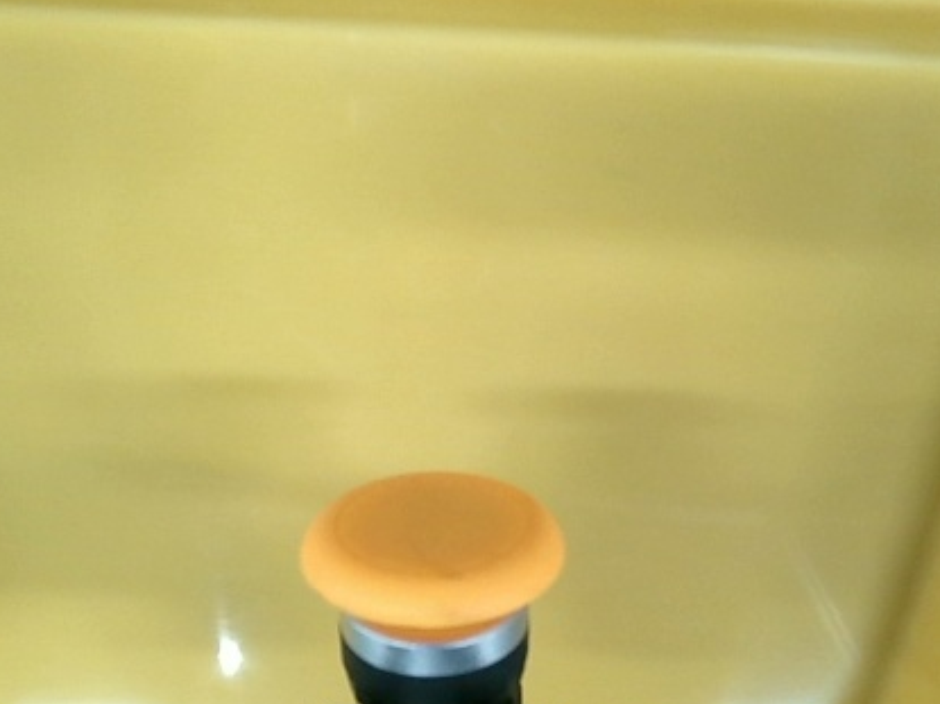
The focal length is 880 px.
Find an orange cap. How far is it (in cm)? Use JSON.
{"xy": [431, 557], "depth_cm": 12.5}
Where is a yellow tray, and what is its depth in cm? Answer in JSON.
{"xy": [782, 238], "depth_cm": 19.8}
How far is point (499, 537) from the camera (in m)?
0.130
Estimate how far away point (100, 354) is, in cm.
20.2
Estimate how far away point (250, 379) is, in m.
0.207
